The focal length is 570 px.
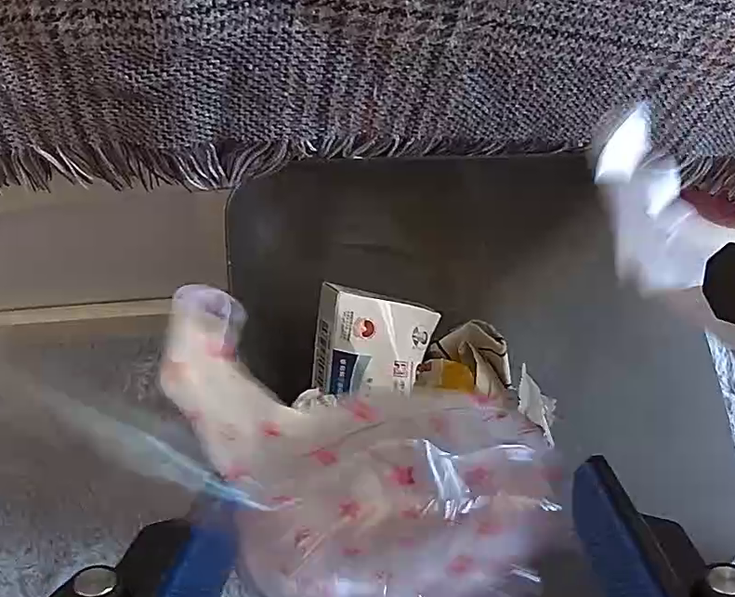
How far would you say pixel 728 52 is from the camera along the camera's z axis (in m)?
0.165

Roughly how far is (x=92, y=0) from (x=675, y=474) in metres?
0.255

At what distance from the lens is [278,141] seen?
0.662 feet

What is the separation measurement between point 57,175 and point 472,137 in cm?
16.4

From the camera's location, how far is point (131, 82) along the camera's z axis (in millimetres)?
162

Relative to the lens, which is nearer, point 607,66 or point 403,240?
point 607,66

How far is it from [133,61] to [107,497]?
0.332m

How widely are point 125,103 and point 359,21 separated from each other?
0.081 meters

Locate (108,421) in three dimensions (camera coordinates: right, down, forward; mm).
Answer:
(-197, 90, 395)

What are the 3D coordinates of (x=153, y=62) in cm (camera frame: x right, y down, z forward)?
(-6.6, -7.2, 15.7)

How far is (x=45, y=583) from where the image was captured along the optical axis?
1.134 ft

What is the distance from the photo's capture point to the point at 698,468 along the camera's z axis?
19.2cm

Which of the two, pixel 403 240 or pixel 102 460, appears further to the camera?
pixel 102 460

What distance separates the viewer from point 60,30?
0.136 m

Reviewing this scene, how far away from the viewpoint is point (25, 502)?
1.198ft

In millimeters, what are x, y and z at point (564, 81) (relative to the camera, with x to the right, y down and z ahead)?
(68, -77, 183)

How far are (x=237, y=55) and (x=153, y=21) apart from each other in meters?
0.029

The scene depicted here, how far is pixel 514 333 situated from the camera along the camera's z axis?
0.351m

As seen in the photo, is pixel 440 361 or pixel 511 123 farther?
pixel 440 361

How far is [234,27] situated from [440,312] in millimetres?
229

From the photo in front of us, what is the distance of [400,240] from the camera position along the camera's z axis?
13.02 inches

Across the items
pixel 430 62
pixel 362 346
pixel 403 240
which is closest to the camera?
pixel 430 62

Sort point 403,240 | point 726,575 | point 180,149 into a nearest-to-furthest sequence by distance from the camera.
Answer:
point 726,575 < point 180,149 < point 403,240
